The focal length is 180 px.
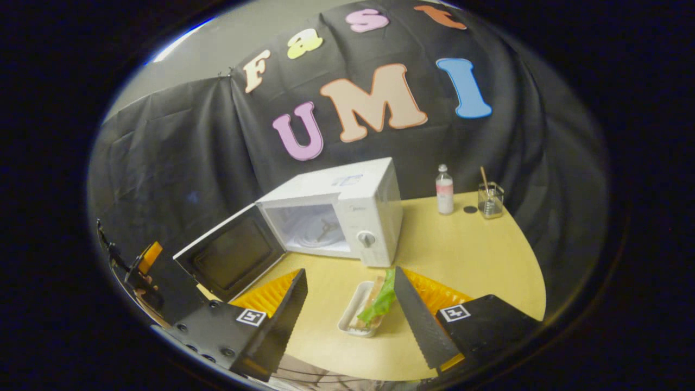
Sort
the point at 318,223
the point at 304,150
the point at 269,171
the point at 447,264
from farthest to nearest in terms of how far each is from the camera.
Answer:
the point at 269,171 > the point at 304,150 > the point at 318,223 > the point at 447,264

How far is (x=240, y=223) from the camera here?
458 mm

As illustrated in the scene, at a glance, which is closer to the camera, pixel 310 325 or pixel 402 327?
pixel 402 327

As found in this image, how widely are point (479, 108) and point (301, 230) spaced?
0.872 metres

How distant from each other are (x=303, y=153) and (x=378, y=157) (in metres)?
0.370

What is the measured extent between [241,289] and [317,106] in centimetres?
84.7

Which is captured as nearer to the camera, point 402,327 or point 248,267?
point 402,327

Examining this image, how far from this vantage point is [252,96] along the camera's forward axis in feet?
2.449

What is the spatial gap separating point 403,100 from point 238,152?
979mm

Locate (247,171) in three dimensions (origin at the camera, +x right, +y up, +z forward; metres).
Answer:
(-0.637, 0.198, 0.976)

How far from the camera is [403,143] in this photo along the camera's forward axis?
610 mm

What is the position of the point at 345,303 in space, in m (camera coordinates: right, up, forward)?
(-0.006, -0.280, 0.345)

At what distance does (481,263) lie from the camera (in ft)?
0.994

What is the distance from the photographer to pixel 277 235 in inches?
22.71

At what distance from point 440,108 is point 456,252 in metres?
0.539

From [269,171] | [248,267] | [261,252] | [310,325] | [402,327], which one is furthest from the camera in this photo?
[269,171]

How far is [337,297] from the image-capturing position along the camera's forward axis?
1.216ft

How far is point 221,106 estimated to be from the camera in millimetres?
759

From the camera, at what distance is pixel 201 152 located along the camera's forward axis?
711mm

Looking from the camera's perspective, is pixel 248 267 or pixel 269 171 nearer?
pixel 248 267

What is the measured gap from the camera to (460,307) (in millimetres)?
62

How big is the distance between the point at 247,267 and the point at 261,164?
748 mm

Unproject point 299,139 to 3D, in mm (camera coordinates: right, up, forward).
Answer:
(-229, 324, 775)
